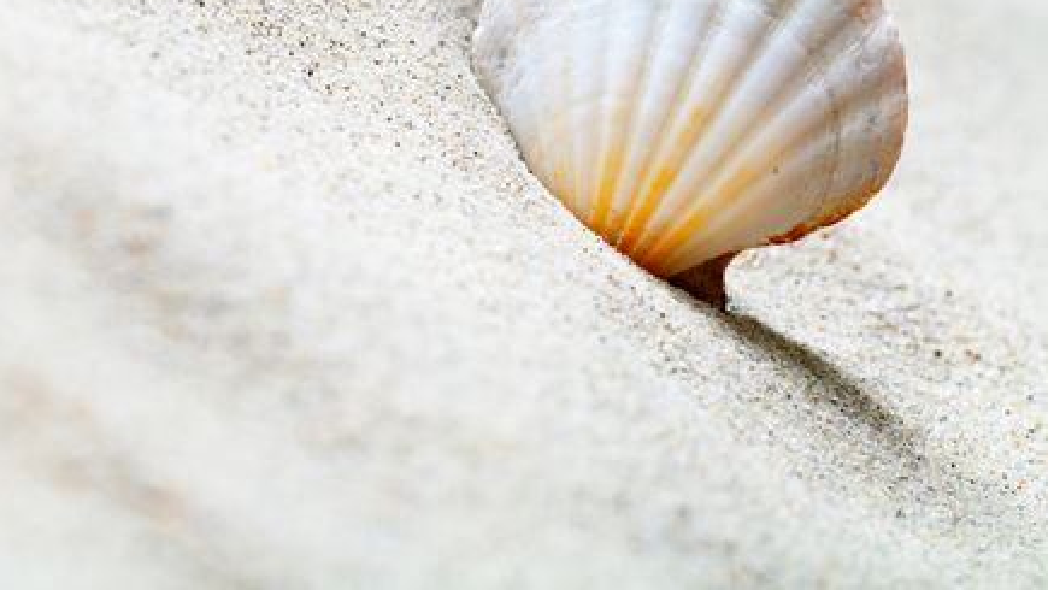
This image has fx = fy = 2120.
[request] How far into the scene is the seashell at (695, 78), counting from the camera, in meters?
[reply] 0.191
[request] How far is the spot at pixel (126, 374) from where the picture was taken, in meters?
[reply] 0.149
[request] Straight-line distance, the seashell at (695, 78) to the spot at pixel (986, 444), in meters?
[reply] 0.047
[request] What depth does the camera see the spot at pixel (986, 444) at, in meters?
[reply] 0.202
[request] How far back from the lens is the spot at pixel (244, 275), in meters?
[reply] 0.157
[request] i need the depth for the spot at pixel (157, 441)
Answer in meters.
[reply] 0.147
